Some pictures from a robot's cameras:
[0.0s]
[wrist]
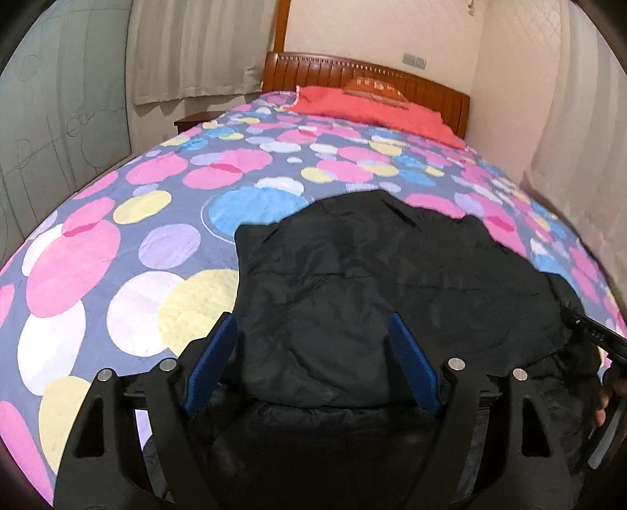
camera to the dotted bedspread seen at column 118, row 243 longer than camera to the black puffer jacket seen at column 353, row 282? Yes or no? Yes
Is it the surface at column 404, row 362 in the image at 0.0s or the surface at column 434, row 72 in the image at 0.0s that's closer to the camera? The surface at column 404, row 362 in the image at 0.0s
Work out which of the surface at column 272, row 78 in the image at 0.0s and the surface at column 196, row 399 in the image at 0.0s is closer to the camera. The surface at column 196, row 399 in the image at 0.0s
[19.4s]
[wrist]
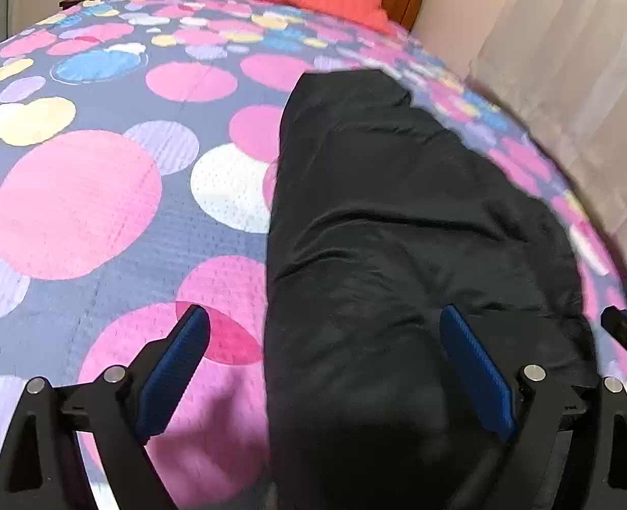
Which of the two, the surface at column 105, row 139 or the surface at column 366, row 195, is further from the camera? The surface at column 105, row 139
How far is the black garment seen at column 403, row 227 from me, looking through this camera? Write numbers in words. One hundred sixty millimetres
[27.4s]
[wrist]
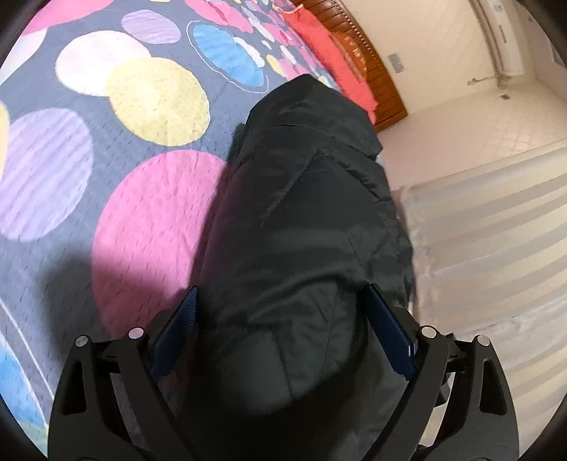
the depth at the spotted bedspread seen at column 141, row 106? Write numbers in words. One hundred thirteen millimetres
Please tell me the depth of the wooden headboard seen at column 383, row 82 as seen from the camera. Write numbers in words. One thousand two hundred seventy-one millimetres
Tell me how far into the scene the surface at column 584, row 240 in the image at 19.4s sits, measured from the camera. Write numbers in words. Four hundred twenty-seven millimetres
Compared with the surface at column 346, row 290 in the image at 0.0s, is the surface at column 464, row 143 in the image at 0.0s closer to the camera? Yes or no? No
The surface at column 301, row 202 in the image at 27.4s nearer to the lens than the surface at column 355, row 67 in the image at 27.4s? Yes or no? Yes
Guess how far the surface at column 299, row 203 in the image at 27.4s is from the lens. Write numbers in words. One hundred seven millimetres
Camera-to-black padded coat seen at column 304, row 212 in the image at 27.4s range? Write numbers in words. One hundred five millimetres
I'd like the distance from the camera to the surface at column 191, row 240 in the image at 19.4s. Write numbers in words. Two hundred twelve millimetres
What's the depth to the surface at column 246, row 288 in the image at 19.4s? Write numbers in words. Two hundred four millimetres
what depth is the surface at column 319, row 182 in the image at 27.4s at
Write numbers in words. One hundred fifteen millimetres
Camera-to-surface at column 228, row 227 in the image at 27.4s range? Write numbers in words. One hundred seven millimetres
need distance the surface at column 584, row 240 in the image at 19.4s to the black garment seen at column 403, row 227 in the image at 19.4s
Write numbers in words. Five hundred thirty-one millimetres
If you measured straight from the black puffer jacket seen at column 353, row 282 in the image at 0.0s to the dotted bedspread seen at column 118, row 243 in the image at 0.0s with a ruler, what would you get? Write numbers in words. Two hundred seventy-three millimetres
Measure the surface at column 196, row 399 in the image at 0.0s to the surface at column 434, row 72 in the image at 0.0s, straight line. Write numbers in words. One thousand nine hundred thirty-one millimetres
